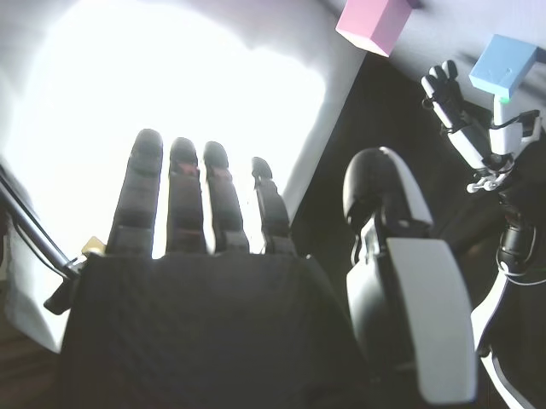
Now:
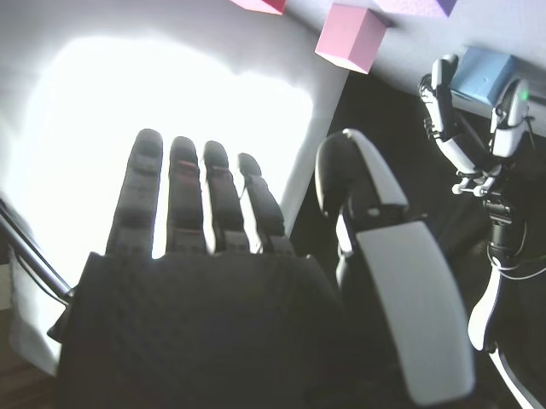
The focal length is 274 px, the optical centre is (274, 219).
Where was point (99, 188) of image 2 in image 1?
[102, 160]
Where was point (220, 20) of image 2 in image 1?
out of view
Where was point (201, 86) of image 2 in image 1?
[213, 59]
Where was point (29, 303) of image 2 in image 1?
[26, 273]
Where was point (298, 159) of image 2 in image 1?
[305, 144]
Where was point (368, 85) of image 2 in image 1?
[382, 72]
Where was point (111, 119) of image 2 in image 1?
[117, 88]
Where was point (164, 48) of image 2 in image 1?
[176, 15]
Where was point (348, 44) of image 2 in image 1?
[372, 23]
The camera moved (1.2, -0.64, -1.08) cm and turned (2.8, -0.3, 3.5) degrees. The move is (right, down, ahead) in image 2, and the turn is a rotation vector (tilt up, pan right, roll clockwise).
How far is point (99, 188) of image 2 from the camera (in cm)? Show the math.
In image 1: (102, 160)
Lens distortion: small
With the camera's turn undone = (102, 160) rotated by (-2.8, 0.3, -3.5) degrees = (103, 184)
Parallax in x = 103 − 99 = 4 px, too small to triangulate
Estimated depth ≈ 44.6 cm
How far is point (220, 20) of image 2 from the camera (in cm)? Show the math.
In image 1: out of view, so can't triangulate
Estimated depth ≈ 44.7 cm
